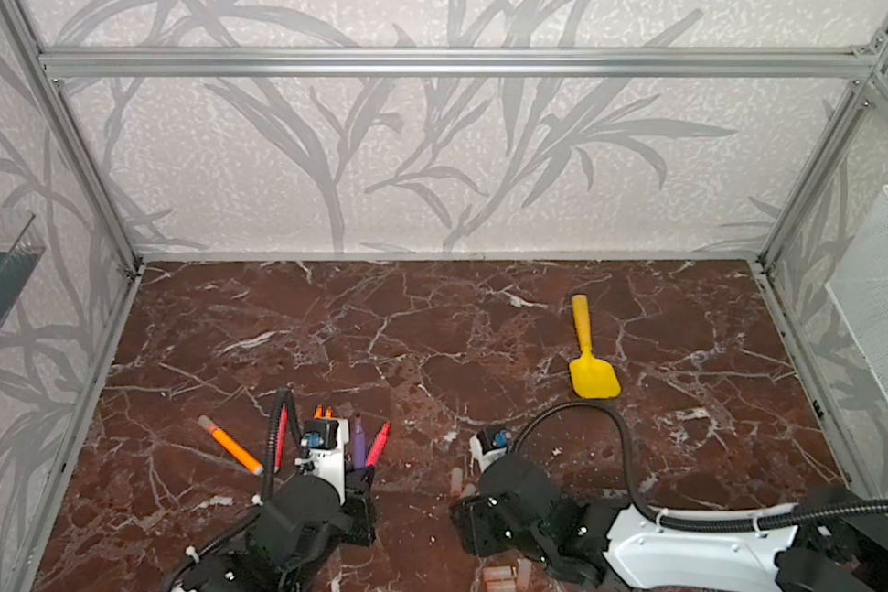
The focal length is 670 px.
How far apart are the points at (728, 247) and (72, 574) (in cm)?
120.8
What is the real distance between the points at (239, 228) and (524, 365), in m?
0.570
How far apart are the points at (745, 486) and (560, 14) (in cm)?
71.5
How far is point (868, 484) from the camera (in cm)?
100.6
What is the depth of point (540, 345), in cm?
111.6
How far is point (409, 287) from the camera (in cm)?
120.3
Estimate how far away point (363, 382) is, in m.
1.068
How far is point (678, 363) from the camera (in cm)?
109.4
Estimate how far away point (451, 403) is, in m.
1.039
